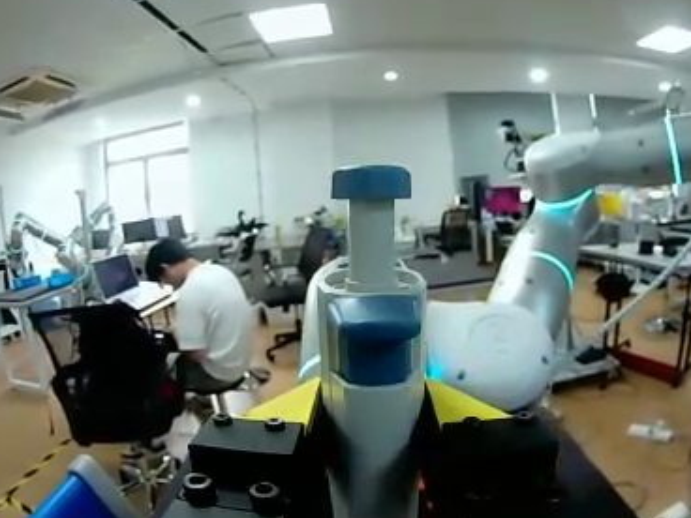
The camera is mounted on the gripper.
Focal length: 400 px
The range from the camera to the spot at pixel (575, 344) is 224.4 cm.
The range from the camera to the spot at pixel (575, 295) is 371.4 cm.
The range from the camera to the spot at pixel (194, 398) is 236.0 cm.
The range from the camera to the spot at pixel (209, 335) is 174.0 cm.
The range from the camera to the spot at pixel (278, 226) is 476.9 cm.
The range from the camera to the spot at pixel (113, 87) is 348.9 cm.
